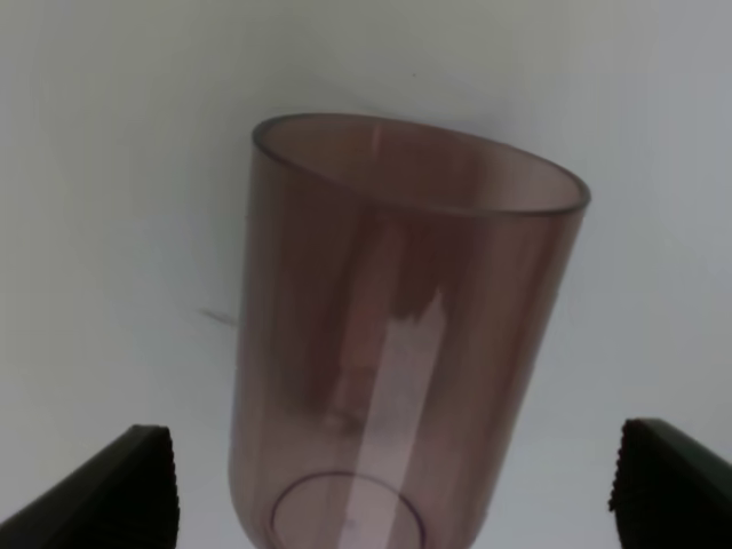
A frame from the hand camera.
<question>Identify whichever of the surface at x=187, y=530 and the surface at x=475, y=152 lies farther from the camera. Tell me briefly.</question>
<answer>Looks like the surface at x=187, y=530.</answer>
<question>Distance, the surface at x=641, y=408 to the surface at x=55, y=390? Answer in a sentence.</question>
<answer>It comes to 0.155 m.</answer>
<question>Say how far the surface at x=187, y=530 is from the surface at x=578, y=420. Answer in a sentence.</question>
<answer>I get 0.117 m.</answer>
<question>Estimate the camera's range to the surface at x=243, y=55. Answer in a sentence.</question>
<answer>I'd estimate 0.154 m.</answer>
